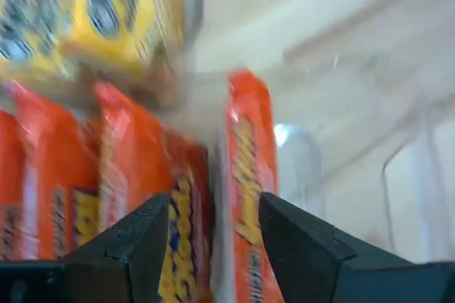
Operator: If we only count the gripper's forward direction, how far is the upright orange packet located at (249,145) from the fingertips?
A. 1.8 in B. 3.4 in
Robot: A
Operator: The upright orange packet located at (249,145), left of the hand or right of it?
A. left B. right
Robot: B
